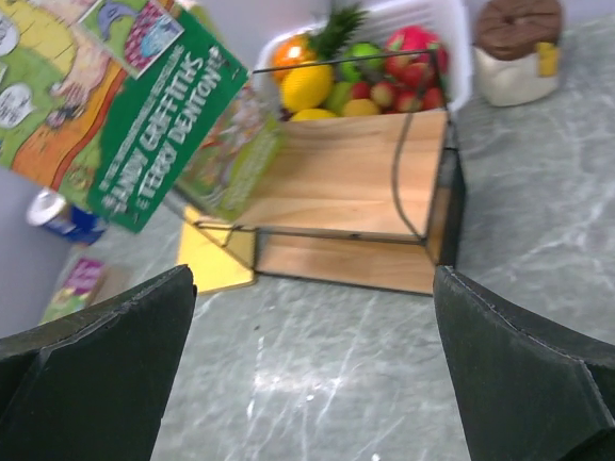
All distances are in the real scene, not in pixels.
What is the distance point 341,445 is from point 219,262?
1.094 ft

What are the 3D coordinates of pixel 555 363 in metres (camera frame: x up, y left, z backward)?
(-0.022, -0.041, -0.067)

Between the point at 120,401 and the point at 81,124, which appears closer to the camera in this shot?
the point at 120,401

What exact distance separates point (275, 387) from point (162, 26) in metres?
0.461

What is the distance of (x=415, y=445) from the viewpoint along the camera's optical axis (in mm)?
458

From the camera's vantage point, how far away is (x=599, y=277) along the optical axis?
45.4 centimetres

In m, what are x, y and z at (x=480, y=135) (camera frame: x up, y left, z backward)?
(0.141, -0.256, -0.605)

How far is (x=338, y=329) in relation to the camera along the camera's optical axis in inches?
22.02

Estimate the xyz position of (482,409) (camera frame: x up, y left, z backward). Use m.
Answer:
(-0.044, -0.043, -0.100)

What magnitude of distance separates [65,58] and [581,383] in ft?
0.859

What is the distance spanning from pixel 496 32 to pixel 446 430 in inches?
19.71

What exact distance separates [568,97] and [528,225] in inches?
8.44

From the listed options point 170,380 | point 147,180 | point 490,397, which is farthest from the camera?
point 147,180

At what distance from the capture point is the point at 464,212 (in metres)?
0.559

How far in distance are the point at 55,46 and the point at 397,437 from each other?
474mm

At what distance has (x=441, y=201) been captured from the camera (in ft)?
1.632

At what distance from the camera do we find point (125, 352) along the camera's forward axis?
0.335 ft

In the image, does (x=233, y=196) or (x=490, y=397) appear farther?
(x=233, y=196)

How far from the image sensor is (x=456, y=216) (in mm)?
528

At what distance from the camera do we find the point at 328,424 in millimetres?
508

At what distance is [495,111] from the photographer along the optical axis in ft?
2.016

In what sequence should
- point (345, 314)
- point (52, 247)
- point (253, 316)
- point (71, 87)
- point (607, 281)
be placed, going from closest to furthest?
point (71, 87) → point (607, 281) → point (345, 314) → point (253, 316) → point (52, 247)

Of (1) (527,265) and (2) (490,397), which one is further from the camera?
(1) (527,265)
